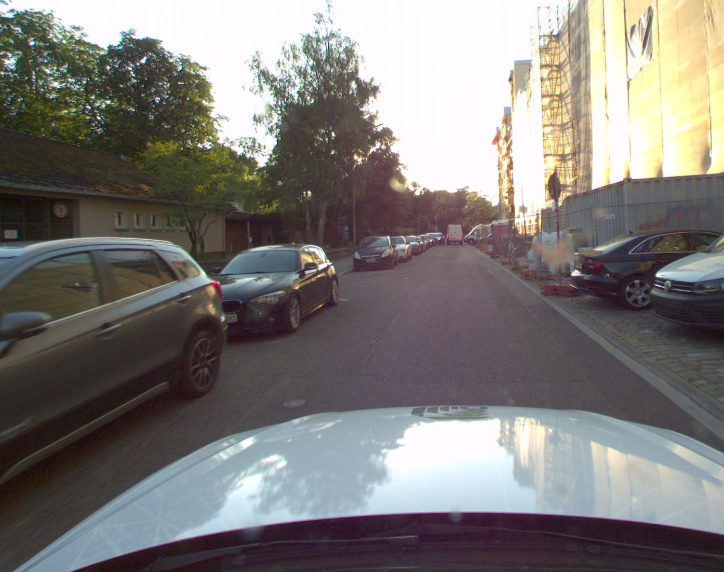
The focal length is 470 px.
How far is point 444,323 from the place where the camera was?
25.6ft

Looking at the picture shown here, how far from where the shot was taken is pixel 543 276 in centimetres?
1322

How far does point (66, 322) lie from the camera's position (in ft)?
11.3

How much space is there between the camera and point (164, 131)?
33.5m

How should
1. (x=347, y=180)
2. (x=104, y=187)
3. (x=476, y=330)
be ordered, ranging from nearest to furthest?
(x=476, y=330) → (x=104, y=187) → (x=347, y=180)

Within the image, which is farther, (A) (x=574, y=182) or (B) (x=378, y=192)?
(B) (x=378, y=192)

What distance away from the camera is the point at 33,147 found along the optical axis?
74.9ft

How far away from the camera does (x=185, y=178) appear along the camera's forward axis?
836 inches

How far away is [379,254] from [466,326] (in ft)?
41.7

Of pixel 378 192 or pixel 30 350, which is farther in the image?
pixel 378 192

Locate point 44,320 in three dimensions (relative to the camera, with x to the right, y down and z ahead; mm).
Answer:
(-1808, 172, 3150)

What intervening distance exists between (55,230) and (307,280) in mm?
16431

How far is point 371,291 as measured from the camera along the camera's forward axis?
12639 mm

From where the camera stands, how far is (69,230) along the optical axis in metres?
20.7

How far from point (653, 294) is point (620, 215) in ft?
17.0

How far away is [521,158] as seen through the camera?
4593 cm

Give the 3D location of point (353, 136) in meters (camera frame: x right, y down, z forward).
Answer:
(-0.44, -9.38, 29.30)

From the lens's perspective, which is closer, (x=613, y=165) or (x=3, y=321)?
(x=3, y=321)

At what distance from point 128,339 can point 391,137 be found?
4349 centimetres

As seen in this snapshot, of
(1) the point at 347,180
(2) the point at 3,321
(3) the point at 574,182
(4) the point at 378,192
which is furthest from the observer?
(4) the point at 378,192

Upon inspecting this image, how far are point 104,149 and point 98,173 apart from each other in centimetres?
750

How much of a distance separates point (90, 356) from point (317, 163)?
26925mm

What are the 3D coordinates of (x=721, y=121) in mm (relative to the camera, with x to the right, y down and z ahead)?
(9767, -4347, 10836)
